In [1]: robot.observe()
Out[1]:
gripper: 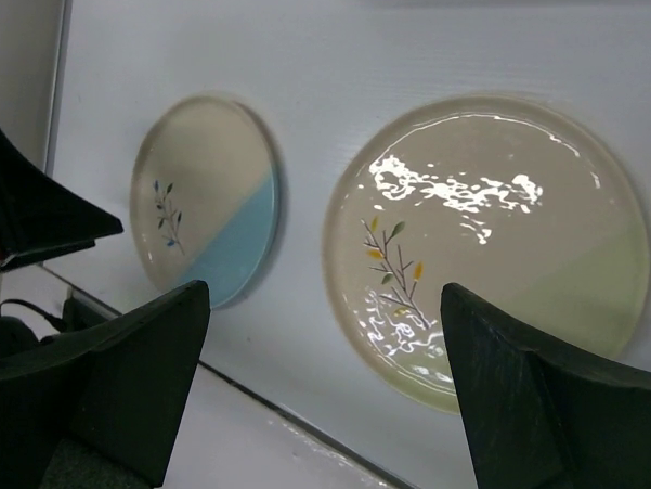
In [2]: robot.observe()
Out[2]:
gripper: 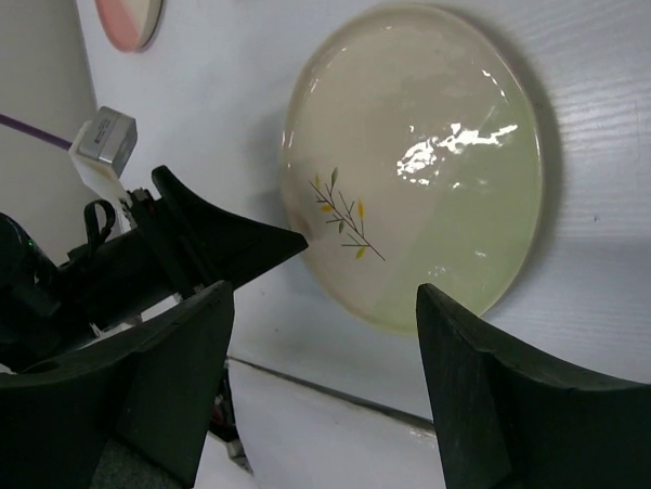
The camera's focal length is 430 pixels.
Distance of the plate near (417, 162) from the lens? approximately 25.9cm
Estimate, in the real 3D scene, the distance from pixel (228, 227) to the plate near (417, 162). approximately 14.1cm
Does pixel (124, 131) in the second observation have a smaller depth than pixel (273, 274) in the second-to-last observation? yes
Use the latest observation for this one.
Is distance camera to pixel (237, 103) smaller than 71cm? yes
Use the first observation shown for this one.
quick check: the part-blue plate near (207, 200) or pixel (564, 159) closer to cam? pixel (564, 159)
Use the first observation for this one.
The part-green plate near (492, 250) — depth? approximately 26.8cm
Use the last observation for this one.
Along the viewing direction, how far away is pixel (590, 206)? approximately 19.8cm
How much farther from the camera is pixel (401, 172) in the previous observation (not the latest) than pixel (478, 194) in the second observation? 7.1cm
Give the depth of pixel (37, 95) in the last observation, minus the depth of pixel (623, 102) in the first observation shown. 49.1cm
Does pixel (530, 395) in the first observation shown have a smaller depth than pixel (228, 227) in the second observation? yes
